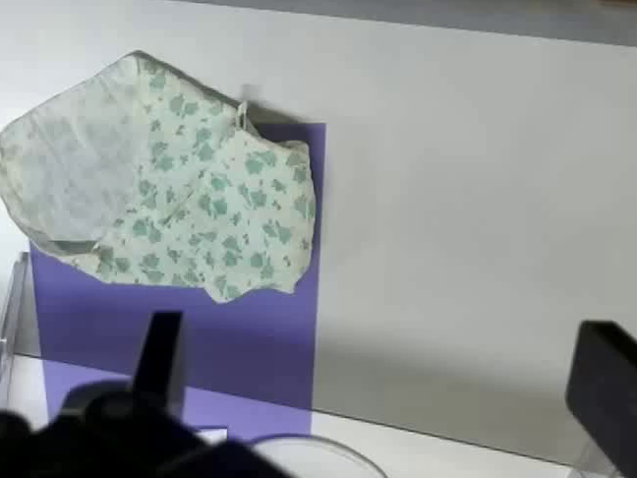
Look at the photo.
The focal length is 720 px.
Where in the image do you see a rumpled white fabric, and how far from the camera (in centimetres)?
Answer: (203, 200), 61cm
